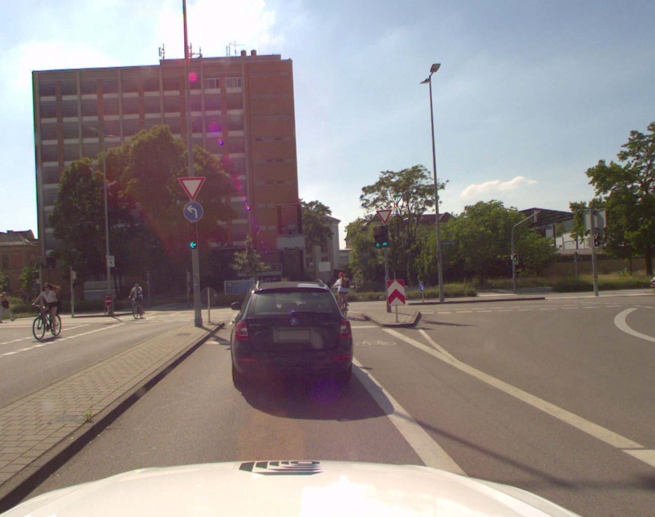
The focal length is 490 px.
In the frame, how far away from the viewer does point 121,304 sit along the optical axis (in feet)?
150

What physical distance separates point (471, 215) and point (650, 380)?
42095 millimetres

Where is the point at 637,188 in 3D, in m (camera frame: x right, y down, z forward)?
(30.15, -6.70, 52.94)

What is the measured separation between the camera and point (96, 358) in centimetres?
937

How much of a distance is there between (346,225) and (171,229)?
35.8 metres

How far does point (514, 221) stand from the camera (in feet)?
145

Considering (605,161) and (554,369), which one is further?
(605,161)

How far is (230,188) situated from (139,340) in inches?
1790

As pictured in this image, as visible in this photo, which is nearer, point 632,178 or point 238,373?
point 238,373

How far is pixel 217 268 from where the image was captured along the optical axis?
2153 inches

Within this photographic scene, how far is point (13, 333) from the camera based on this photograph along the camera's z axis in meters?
17.5

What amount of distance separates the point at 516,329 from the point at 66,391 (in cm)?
1107

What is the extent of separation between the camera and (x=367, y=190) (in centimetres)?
7073

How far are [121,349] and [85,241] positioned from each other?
49136 mm

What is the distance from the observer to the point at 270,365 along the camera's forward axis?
6.24 m

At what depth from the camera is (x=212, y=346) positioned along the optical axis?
1101 cm

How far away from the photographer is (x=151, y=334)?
13809 mm

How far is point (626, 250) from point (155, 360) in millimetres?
50298

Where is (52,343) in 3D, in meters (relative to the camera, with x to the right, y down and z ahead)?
(-7.92, 2.38, 13.18)

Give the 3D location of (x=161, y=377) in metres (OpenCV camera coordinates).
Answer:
(-2.60, 1.82, 7.33)

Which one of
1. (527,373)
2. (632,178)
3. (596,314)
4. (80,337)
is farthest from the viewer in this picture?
(632,178)

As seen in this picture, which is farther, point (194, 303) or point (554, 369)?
point (194, 303)

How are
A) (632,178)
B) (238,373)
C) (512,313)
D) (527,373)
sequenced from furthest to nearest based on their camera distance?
(632,178) → (512,313) → (527,373) → (238,373)
